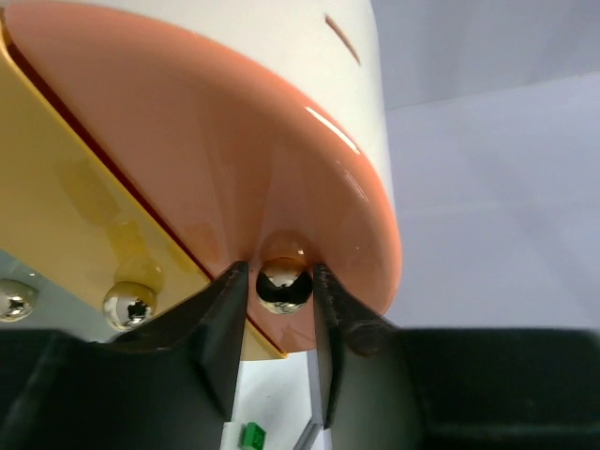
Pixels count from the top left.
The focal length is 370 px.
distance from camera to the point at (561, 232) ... 755 mm.
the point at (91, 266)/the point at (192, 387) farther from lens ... The point at (91, 266).
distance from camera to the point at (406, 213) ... 853 mm.
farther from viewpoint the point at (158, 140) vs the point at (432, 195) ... The point at (432, 195).
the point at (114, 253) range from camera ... 153 mm.
